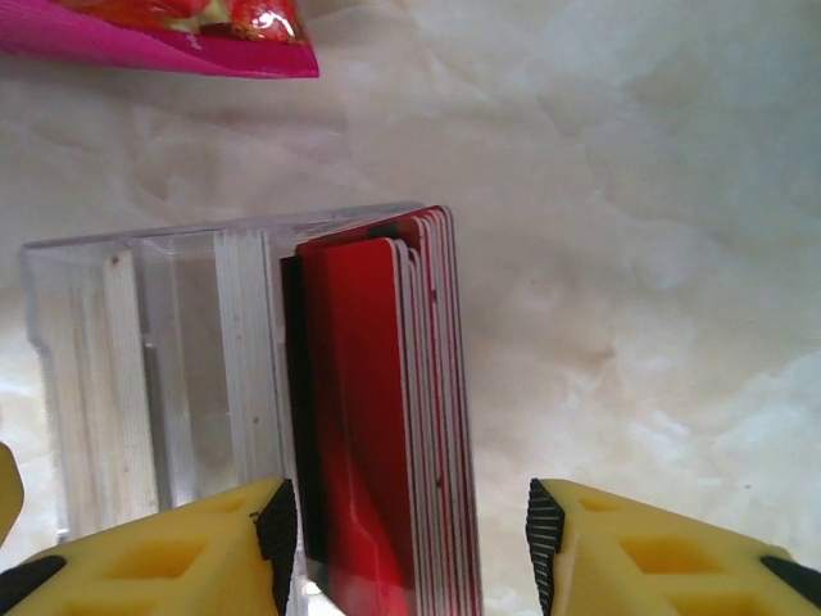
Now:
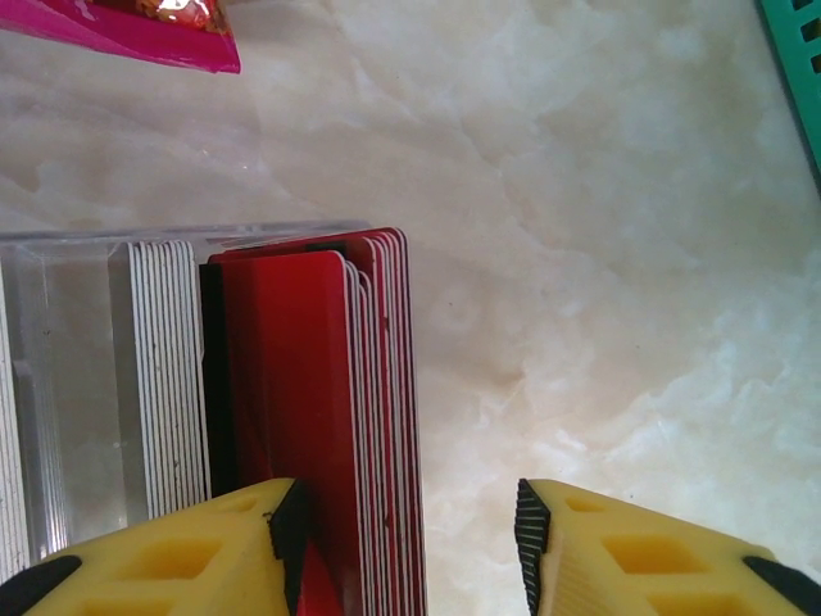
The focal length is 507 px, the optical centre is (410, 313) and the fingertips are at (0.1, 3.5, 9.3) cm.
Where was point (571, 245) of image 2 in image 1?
[665, 215]
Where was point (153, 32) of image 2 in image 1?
[245, 51]
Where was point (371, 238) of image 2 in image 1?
[419, 216]
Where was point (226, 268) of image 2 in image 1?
[304, 253]
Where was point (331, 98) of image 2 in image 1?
[408, 90]
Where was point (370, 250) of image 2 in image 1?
[418, 228]
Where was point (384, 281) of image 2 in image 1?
[431, 257]
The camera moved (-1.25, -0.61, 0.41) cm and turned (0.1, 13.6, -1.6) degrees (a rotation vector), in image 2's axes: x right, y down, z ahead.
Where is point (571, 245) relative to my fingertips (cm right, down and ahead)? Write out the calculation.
Same point in image 1: (665, 215)
Lens distortion: small
Corrected for the turn = (665, 215) rotated by (-0.1, -13.6, 1.6) degrees = (530, 229)
Parallax in x = 530 - 571 = -41 px
Pixels from centre = 530 - 410 = 120 px
Depth = (focal length * move right - pixels from centre * move ahead) / parallax = (507 * (-1.25) - 120 * 0.41) / (-41) = (-633.75 - 49.2) / (-41) = -682.95 / (-41) = 16.7 cm
Right of the camera = (x - centre x) * depth / focal length = (571 - 410) * 16.7 / 507 = 5.3 cm
Down from the camera = (y - centre y) * depth / focal length = (245 - 313) * 16.7 / 507 = -2.2 cm
From the fingertips = (right, down, depth) - fingertips = (5.3, -2.2, 16.7) - (0.1, 3.5, 9.3) = (5.2, -5.7, 7.4) cm
Would closing now pinch that exact spot? no
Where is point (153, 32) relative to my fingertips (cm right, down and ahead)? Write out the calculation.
Same point in image 1: (245, 51)
Lens distortion: small
Corrected for the turn = (245, 51) rotated by (-0.1, -13.6, 1.6) degrees = (107, 15)
Parallax in x = 107 - 153 = -46 px
Pixels from centre = 107 - 410 = -303 px
Depth = (focal length * move right - pixels from centre * move ahead) / parallax = (507 * (-1.25) - (-303) * 0.41) / (-46) = (-633.75 - (-124.23)) / (-46) = -509.52 / (-46) = 11.1 cm
Right of the camera = (x - centre x) * depth / focal length = (153 - 410) * 11.1 / 507 = -5.6 cm
Down from the camera = (y - centre y) * depth / focal length = (32 - 313) * 11.1 / 507 = -6.2 cm
From the fingertips = (right, down, depth) - fingertips = (-5.6, -6.2, 11.1) - (0.1, 3.5, 9.3) = (-5.7, -9.7, 1.8) cm
Would closing now pinch that exact spot? no
